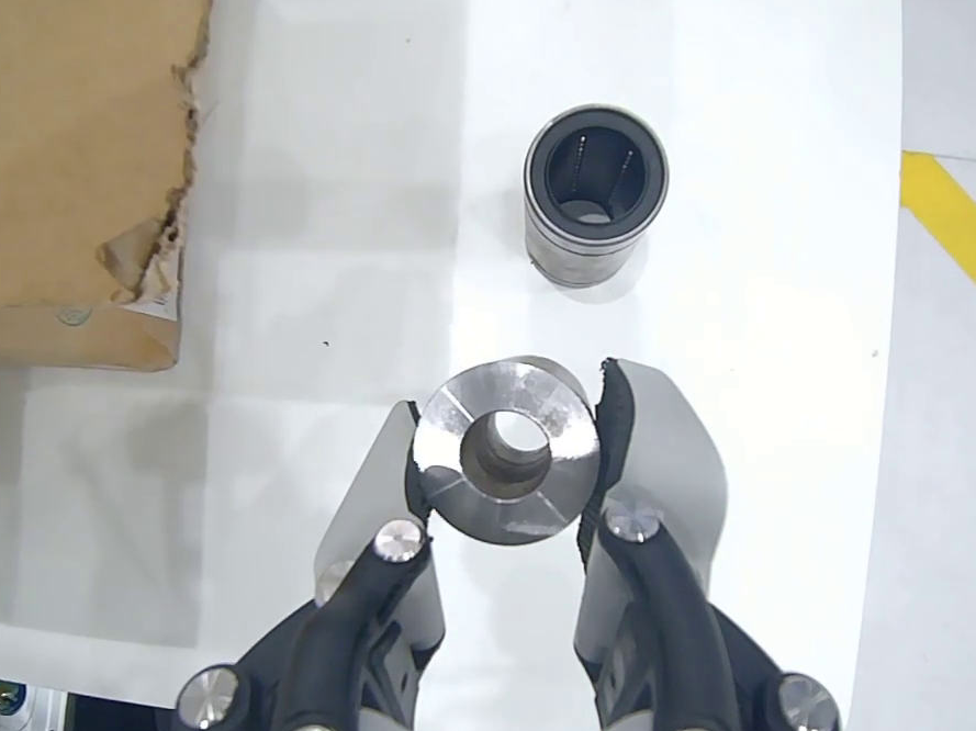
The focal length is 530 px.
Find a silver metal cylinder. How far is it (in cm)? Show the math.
Pixel: (504, 490)
Edge pixels: (483, 364), (531, 541)
Size in the image = √((531 − 483)² + (541 − 364)²) = 183 px
Real size ≈ 3.6 cm
Distance from the camera = focal length × real size ÷ size in the image = 530 × 3.6 ÷ 183 = 10.4 cm
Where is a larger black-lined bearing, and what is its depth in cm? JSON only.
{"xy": [596, 168], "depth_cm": 21.3}
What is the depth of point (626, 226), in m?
0.183
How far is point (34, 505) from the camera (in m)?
0.262
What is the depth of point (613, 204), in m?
0.238
